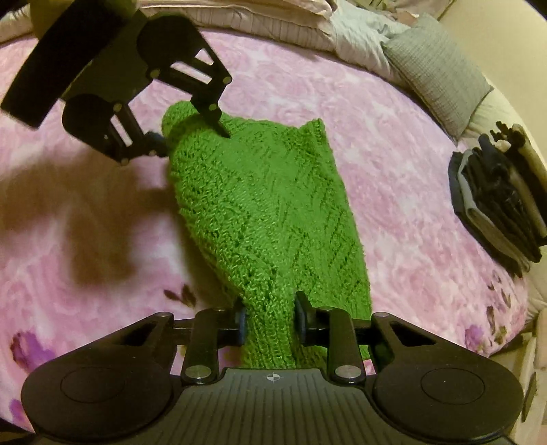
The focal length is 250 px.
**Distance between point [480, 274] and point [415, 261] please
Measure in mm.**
About 249 mm.

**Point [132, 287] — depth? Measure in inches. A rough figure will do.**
I'd say 8 in.

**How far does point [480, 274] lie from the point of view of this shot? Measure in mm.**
Around 440 mm.

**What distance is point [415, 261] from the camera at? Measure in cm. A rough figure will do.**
That's 38 cm.

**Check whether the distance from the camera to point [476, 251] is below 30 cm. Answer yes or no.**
no

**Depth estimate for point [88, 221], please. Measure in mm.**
Point [88, 221] sits about 215 mm away.

